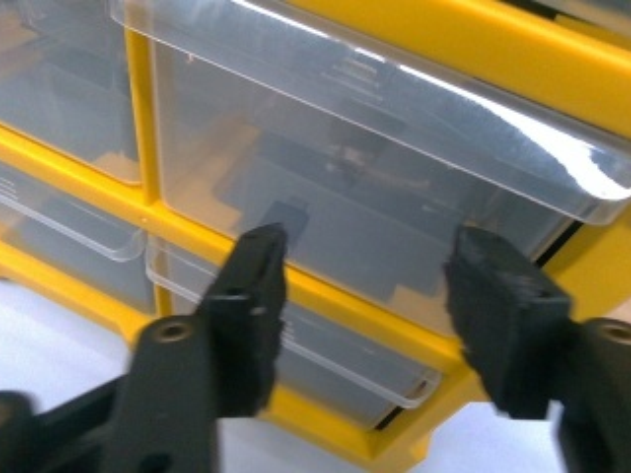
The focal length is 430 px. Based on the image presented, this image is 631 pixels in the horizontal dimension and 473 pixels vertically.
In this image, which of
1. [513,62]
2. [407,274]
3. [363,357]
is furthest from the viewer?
[363,357]

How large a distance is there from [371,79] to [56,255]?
19.9cm

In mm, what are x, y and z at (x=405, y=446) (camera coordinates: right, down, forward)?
(38, 89, 179)

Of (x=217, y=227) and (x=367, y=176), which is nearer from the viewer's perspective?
(x=367, y=176)

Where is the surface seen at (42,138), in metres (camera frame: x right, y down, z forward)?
(-0.099, -0.036, 0.157)

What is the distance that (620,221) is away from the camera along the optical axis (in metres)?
0.09

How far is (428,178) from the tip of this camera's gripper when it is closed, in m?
0.03

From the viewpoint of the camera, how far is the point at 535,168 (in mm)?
84

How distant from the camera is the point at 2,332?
231 mm

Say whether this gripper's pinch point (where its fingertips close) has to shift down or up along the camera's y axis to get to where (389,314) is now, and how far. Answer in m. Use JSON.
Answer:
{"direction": "down", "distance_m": 0.020}

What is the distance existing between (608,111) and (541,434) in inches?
9.61

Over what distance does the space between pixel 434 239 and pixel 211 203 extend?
77 millimetres

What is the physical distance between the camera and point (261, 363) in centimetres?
7.6

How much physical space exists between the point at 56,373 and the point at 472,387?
20.5 cm

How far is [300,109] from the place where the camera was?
0.11 m

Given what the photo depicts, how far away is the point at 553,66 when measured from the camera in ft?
0.24

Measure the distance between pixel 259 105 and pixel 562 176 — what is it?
0.238 feet

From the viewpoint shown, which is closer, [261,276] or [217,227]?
[261,276]

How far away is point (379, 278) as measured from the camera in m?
0.14

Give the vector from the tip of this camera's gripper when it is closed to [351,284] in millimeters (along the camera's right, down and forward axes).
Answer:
(1, 10, 29)

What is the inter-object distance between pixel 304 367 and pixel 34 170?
0.13 metres

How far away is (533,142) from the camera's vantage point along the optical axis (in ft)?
0.27

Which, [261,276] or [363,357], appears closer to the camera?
[261,276]

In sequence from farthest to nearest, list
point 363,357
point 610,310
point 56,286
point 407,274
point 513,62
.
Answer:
point 56,286 → point 363,357 → point 407,274 → point 610,310 → point 513,62

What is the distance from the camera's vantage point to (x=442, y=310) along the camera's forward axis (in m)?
0.13

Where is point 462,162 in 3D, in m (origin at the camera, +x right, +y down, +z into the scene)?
(0.030, -0.015, 0.088)

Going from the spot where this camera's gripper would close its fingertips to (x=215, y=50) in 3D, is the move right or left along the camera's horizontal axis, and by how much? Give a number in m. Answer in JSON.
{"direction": "left", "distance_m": 0.033}
